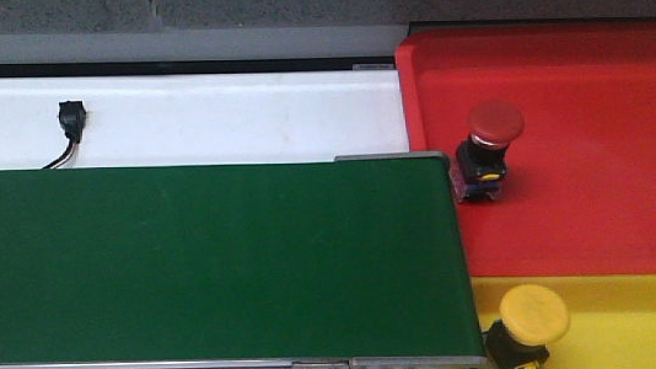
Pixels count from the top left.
### If paint floods the photo upward from the bottom, does the red button @ [493, 122] stay clear of it longer than the yellow button @ [532, 315]?
yes

### If you cut the picture in two and binned the half without the yellow button @ [532, 315], which half, right or left, did you bin?
left

